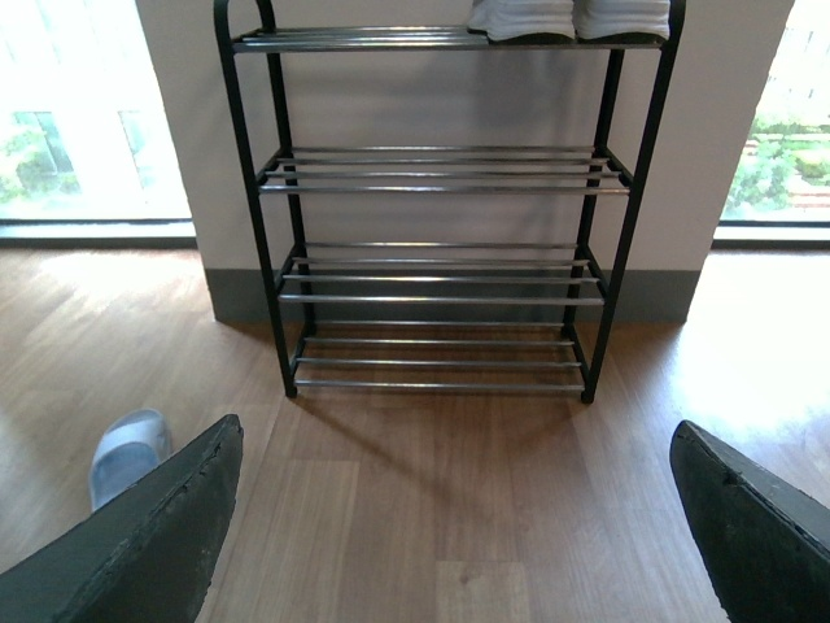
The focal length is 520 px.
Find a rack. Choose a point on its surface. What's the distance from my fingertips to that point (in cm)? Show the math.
Where the fingertips would meet: at (456, 433), depth ≈ 10.0 cm
Rack: at (424, 340), depth ≈ 97.8 cm
Ahead = object depth − fingertip depth = 97.8 − 10.0 = 87.8 cm
Right of the fingertips ≈ 1.0 cm
Down from the fingertips ≈ 2.1 cm
Distance = √(ahead² + right² + down²) = √(87.8² + 1.0² + 2.1²) = 87.8 cm
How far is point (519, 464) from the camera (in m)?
0.746
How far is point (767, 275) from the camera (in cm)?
121.8
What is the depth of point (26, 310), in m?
1.099
